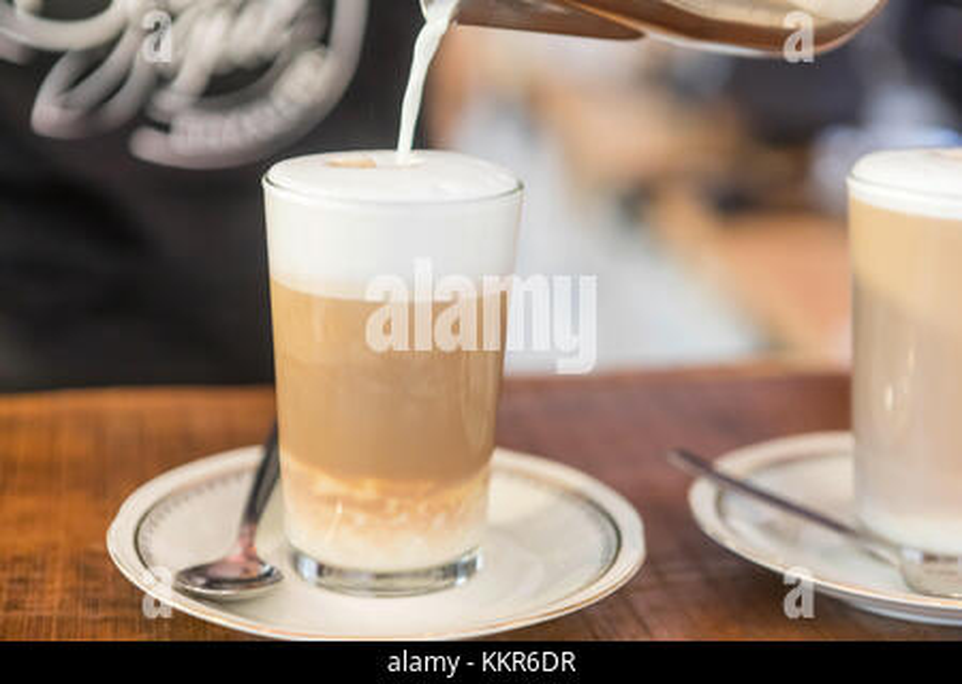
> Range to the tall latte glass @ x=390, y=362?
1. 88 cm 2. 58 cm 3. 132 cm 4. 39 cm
2
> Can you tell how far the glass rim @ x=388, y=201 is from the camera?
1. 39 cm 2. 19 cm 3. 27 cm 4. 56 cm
4
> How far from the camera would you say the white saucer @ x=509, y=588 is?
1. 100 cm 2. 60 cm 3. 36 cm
2
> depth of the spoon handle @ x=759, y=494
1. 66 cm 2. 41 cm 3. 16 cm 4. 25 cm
1
